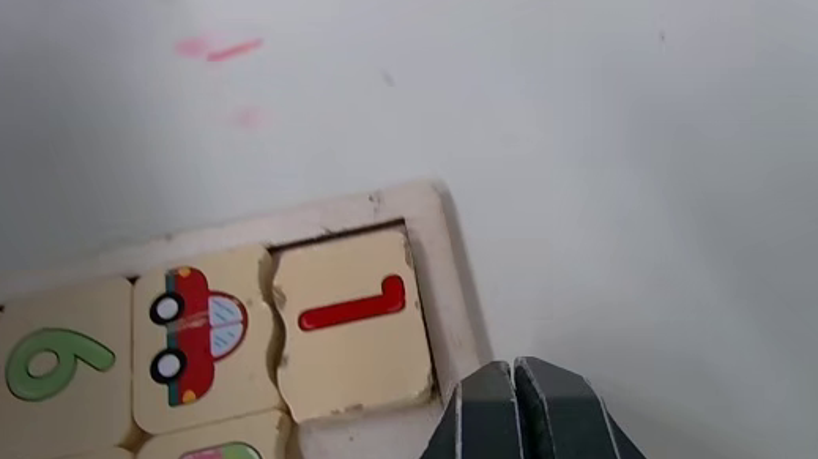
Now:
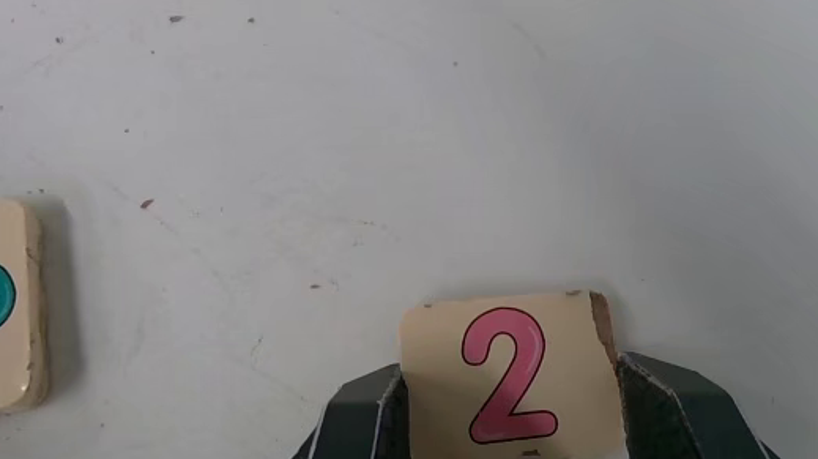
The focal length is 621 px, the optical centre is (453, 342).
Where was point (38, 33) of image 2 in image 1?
out of view
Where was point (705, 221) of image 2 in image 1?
out of view
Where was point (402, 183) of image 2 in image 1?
out of view
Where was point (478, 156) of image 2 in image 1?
out of view
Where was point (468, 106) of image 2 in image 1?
out of view
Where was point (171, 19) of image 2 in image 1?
out of view
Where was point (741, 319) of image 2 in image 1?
out of view
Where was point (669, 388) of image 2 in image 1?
on the gripper
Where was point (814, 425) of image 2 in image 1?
out of view
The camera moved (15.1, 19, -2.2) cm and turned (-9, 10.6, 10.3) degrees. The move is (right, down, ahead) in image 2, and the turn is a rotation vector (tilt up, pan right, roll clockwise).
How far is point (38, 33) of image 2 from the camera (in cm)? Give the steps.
Match in image 1: out of view, so can't triangulate
Estimated depth ≈ 11.3 cm
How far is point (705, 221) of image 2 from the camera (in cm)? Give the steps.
Match in image 1: out of view, so can't triangulate
Estimated depth ≈ 11.0 cm
